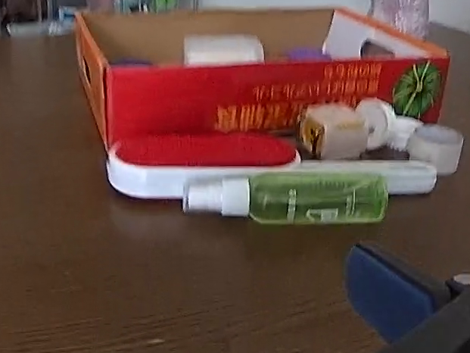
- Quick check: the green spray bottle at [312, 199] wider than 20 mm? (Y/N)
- Y
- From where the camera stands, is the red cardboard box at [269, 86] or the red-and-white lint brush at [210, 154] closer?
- the red-and-white lint brush
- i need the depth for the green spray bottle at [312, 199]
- 336 mm
